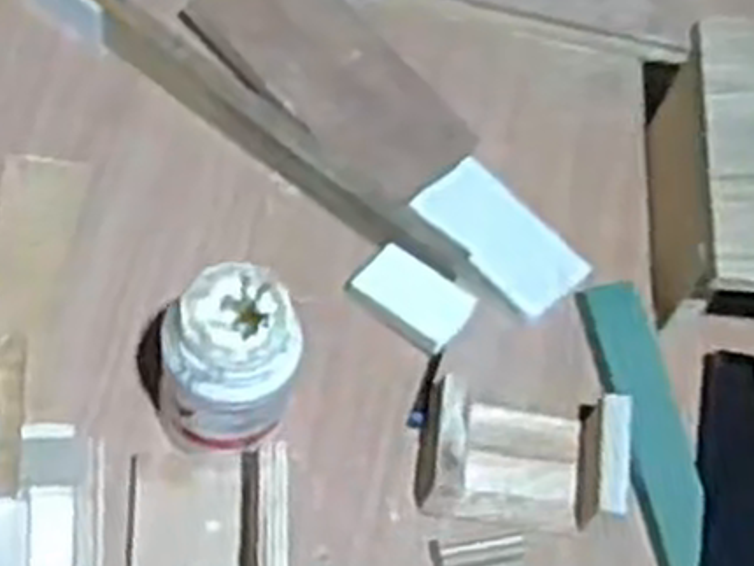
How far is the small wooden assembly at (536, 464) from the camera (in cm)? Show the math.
Endpoints: (417, 453), (631, 453)
Real size ≈ 13.1 cm
Apparent size = 631 − 417 = 214 px
Focal length ≈ 1360 px
Depth = focal length × real size / apparent size = 1360 × 13.1 / 214 = 83.3 cm
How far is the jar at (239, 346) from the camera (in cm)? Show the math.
Endpoints: (230, 262), (230, 451)
Real size ≈ 11.0 cm
Apparent size = 451 − 262 = 189 px
Depth = focal length × real size / apparent size = 1360 × 11.0 / 189 = 79.2 cm
